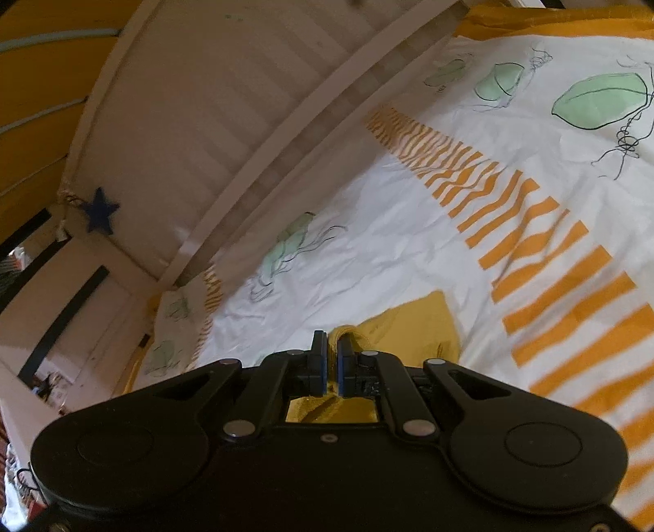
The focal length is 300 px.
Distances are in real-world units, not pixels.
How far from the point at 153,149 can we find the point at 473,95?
112.1 centimetres

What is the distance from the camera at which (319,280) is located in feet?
1.576

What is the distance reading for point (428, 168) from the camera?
417 millimetres

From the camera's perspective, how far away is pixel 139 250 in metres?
1.264

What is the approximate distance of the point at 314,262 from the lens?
530mm

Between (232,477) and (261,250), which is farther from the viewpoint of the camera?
(261,250)

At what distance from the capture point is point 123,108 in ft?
2.900

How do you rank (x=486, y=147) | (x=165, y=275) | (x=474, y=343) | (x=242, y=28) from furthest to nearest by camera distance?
(x=165, y=275) → (x=242, y=28) → (x=486, y=147) → (x=474, y=343)

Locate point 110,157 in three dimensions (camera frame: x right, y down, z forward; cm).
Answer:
(-95.8, -48.3, 100.2)

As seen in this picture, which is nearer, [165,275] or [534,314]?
[534,314]

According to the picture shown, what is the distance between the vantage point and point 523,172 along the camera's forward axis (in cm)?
24.7

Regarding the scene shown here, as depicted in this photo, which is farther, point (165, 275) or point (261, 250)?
point (165, 275)

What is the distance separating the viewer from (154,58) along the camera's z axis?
0.782 metres

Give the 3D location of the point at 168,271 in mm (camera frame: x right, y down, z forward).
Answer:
(-747, 11, 1266)

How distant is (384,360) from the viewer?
0.306 ft

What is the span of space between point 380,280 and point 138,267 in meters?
1.402

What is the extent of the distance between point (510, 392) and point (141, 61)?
132.6 centimetres

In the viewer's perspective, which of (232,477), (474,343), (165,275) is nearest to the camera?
(232,477)

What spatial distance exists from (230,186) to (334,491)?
110.8 centimetres

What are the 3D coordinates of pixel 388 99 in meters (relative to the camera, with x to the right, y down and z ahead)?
(0.171, -0.497, 0.788)

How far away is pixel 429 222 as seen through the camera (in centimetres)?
34.1

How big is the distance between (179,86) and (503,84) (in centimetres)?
102.4

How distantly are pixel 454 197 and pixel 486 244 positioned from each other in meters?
0.099
